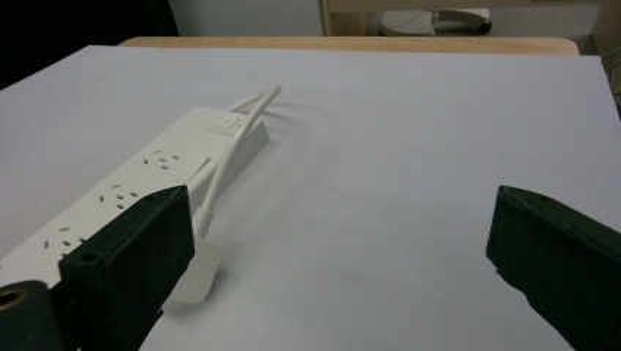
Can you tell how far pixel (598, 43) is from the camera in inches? In camera coordinates, pixel (598, 43) has a depth of 60.8 inches.
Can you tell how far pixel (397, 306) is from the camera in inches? In camera coordinates, pixel (397, 306) has a depth of 6.7 inches.
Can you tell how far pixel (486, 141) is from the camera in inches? In camera coordinates, pixel (486, 141) has a depth of 9.8 inches.
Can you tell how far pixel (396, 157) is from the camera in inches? In camera coordinates, pixel (396, 157) has a depth of 10.0 inches.
